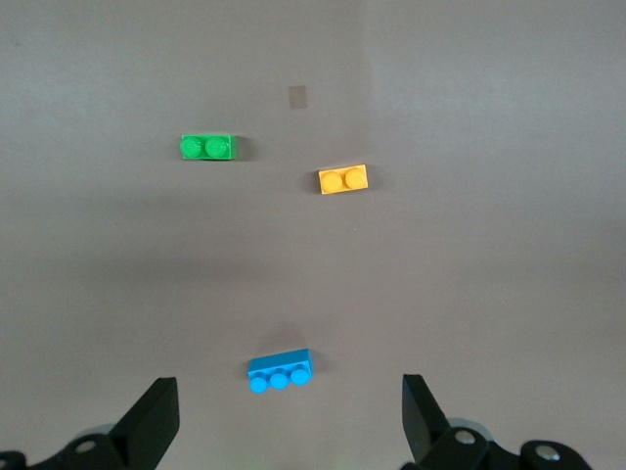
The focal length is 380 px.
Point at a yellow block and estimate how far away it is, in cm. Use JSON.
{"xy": [348, 178], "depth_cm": 49.5}
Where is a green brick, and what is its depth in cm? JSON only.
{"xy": [197, 146], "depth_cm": 47.8}
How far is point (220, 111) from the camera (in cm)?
51.7
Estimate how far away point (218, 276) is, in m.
0.575
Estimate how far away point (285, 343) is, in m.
0.603
